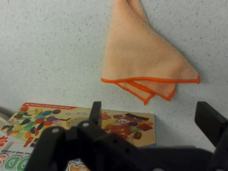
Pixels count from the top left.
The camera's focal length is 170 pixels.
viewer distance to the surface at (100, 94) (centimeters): 34.2
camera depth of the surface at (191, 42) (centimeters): 26.2
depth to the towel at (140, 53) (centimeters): 27.0
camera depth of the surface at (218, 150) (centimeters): 8.5
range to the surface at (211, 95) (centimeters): 30.1
